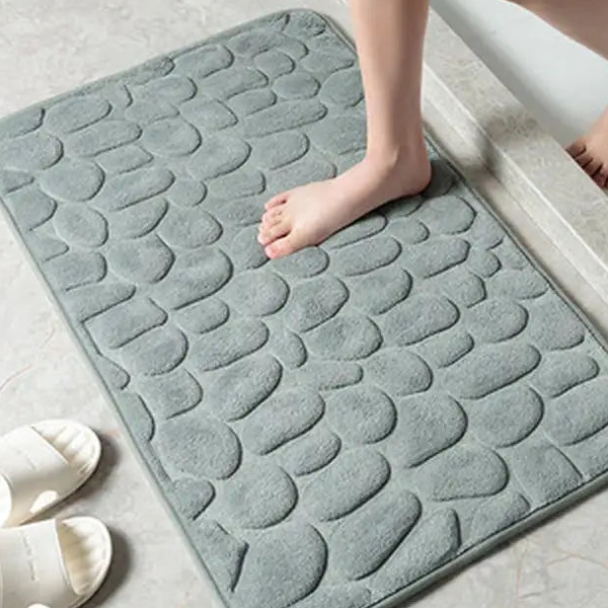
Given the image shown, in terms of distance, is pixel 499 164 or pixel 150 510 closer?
pixel 150 510

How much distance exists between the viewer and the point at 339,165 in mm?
1477

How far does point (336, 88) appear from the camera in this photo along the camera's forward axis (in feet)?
5.10

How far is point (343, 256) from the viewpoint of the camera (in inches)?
54.7

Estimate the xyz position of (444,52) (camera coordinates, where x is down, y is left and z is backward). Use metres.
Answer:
(-0.30, -0.17, -1.53)

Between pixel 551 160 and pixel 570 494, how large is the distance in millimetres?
393

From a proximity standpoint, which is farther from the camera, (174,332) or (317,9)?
(317,9)

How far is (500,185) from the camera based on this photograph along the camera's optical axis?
1464 millimetres

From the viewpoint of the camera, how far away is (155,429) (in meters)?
1.26

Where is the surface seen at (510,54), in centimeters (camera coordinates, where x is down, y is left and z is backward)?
(-31, -26, -160)

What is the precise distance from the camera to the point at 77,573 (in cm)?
117

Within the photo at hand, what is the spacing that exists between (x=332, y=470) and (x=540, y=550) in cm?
20

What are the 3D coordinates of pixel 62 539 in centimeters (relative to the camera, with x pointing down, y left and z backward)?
(22, 22, -120)

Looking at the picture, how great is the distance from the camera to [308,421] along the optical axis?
1.26 meters

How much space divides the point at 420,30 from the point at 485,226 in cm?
24

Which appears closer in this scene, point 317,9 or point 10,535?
point 10,535

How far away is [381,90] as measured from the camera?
4.28 feet

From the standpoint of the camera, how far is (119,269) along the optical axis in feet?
4.55

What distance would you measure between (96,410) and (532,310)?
1.49 ft

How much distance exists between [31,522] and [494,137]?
0.65m

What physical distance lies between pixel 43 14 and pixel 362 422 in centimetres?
75
